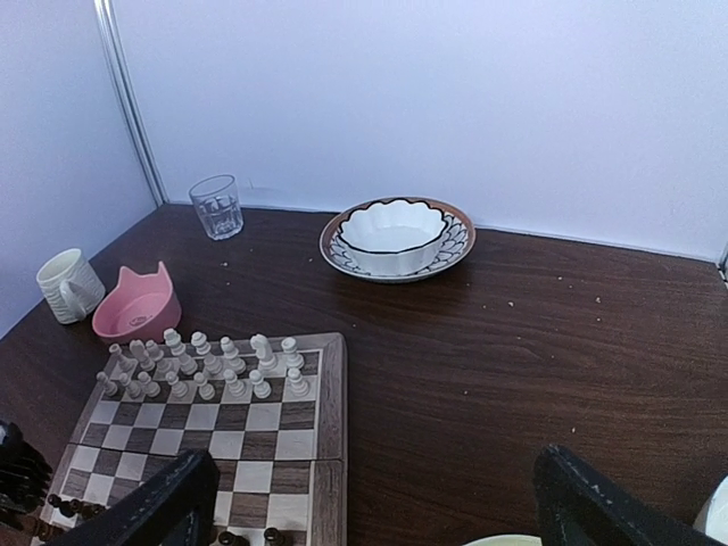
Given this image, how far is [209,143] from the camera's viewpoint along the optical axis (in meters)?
0.71

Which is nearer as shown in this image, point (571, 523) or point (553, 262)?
point (571, 523)

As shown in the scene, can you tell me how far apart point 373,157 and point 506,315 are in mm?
332

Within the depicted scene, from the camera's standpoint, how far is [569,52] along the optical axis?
1.318 ft

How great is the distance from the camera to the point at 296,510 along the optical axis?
0.24 m

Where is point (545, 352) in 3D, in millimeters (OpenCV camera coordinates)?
(181, 85, 363)

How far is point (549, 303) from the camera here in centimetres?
41.9

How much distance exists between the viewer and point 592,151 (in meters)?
0.46

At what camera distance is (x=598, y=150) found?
456 mm

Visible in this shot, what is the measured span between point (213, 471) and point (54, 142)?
32.90 inches

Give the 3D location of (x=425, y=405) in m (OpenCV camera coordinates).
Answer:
(0.051, 0.123, 0.334)

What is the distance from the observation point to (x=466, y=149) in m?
0.54

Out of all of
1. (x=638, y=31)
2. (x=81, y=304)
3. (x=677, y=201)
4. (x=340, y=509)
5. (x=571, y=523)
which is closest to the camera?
(x=571, y=523)

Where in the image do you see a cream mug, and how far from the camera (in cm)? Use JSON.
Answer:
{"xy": [66, 284], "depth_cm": 44.0}

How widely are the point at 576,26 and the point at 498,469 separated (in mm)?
510

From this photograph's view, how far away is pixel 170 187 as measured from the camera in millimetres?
830

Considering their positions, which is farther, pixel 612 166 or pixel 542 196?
pixel 542 196

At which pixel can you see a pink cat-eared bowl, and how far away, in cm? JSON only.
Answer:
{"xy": [137, 305], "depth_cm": 49.0}

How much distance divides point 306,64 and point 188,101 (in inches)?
11.51
